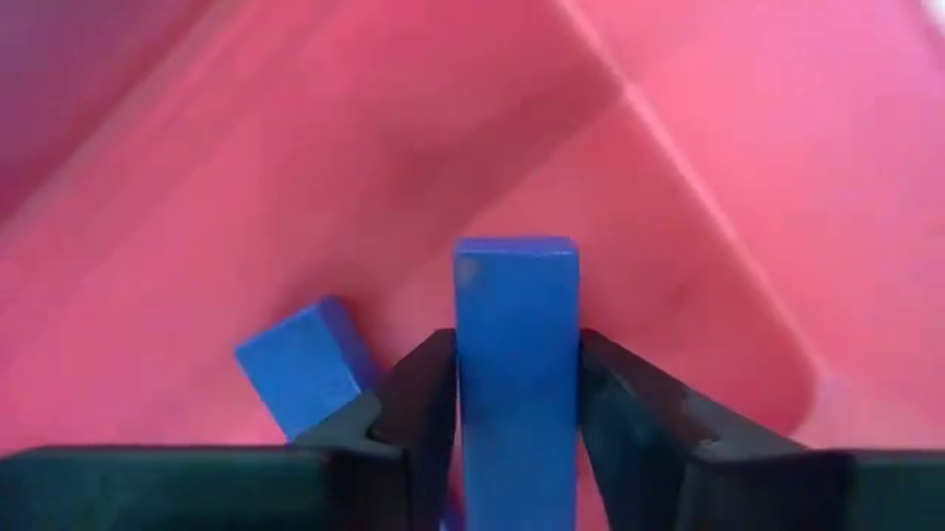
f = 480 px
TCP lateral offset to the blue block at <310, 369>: 4.8cm left
